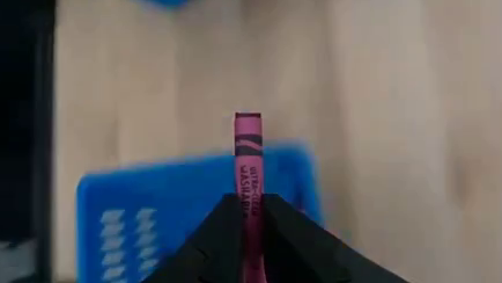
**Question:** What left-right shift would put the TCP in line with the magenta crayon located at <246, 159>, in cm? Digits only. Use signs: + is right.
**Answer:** -0.4

